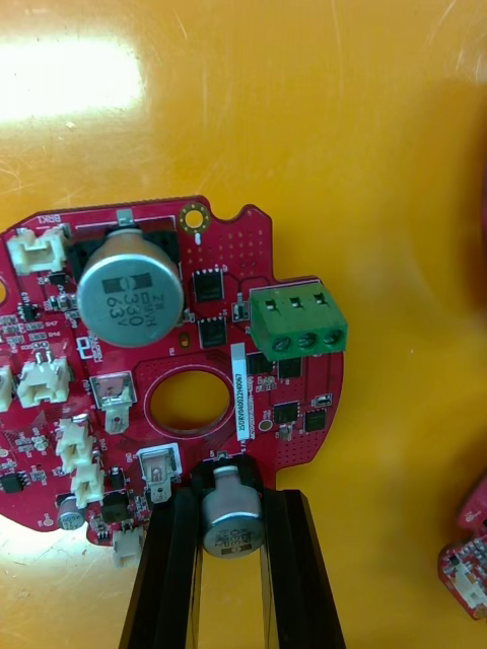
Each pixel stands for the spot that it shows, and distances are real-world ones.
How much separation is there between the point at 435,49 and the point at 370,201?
0.112ft

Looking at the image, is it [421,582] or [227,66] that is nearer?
[227,66]

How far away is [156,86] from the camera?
0.267 feet

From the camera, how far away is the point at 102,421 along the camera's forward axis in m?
0.087

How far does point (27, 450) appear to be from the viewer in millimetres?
87

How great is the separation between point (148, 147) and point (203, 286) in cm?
3.2

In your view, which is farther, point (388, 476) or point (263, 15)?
point (388, 476)

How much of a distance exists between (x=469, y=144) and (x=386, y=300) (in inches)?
1.59

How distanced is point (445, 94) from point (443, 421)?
0.269 feet

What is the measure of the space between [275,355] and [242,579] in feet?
0.267

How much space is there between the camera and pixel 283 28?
81mm

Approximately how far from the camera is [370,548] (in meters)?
0.117

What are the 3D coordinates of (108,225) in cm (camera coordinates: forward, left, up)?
(7.2, 2.3, 1.6)

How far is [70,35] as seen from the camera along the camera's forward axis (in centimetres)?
7.7

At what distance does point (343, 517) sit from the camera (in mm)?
113

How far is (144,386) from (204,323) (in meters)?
0.019

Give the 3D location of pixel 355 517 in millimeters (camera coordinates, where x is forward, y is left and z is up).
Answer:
(114, -35, -58)

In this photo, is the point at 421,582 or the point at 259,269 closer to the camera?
the point at 259,269

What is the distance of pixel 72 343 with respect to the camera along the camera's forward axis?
79 mm

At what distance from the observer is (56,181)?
0.083 metres

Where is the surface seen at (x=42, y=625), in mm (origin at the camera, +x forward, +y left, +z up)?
(110, 54, -87)
